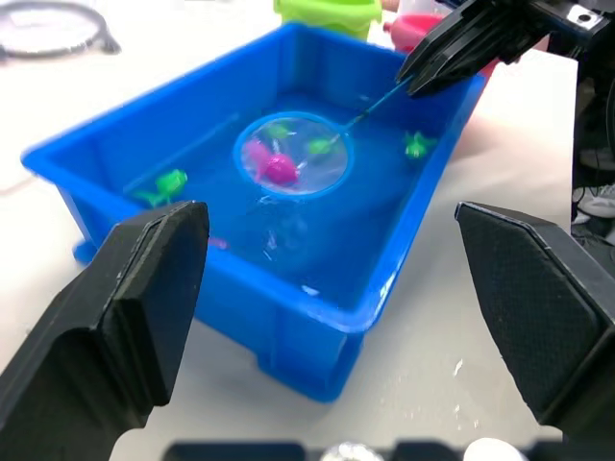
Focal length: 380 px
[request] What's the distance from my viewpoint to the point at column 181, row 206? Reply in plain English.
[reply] The depth is 0.084 metres.
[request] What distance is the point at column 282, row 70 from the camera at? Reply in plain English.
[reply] I'd say 0.372 metres.
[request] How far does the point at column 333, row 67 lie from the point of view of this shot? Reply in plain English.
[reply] Somewhere near 0.375 metres.
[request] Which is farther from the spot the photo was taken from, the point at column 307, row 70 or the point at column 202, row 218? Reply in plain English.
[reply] It would be the point at column 307, row 70.
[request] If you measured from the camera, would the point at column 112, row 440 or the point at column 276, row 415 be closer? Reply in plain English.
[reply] That would be the point at column 112, row 440.
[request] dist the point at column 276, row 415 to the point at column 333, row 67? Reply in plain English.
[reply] Straight line: 0.321 metres.
